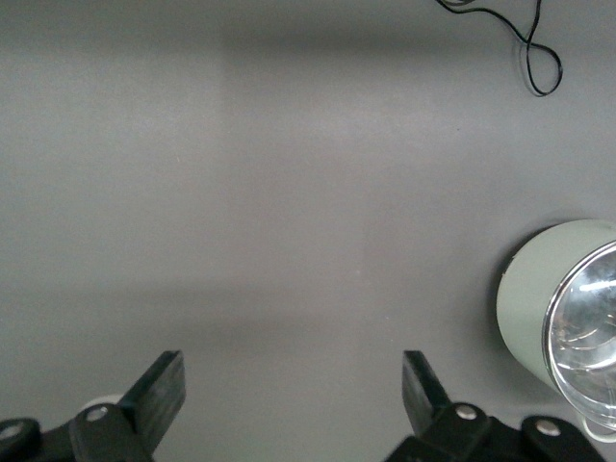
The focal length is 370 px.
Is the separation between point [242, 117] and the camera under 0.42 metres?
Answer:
Nope
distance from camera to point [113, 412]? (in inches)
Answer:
4.2 inches
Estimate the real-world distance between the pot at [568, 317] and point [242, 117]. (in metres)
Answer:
0.544 metres
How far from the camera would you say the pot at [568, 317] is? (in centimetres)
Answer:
52.6 centimetres
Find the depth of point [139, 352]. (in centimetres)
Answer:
57.2 centimetres
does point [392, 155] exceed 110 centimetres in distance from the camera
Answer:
Nope
